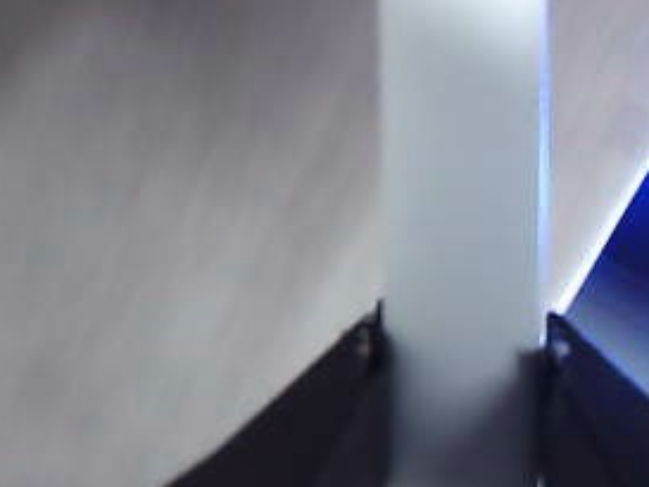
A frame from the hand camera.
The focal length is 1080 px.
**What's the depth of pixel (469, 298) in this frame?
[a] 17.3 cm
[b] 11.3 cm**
[b]

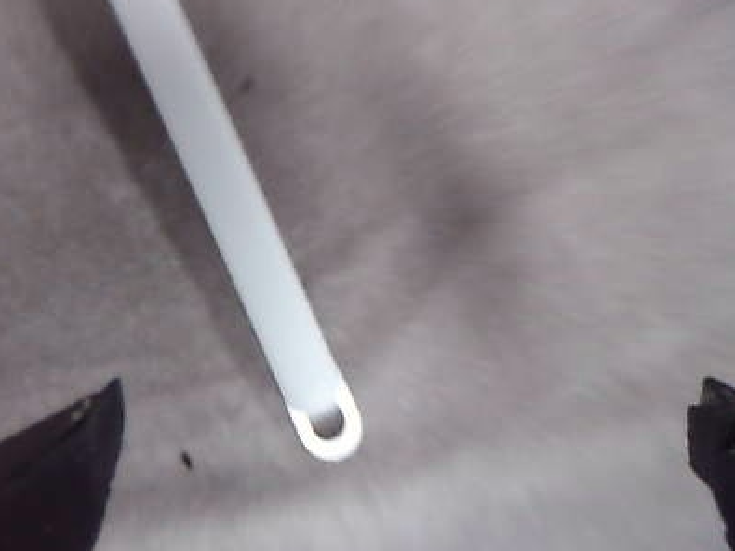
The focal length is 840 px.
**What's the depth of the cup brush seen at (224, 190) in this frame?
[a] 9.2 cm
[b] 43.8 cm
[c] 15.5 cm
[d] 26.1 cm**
[d]

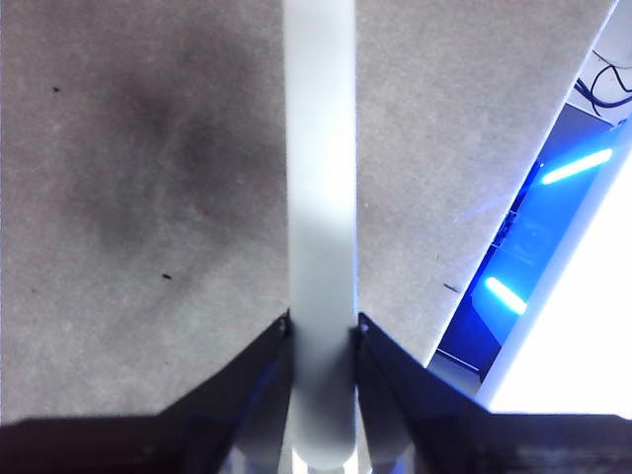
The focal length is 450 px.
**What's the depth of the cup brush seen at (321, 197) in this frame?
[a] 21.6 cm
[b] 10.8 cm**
[b]

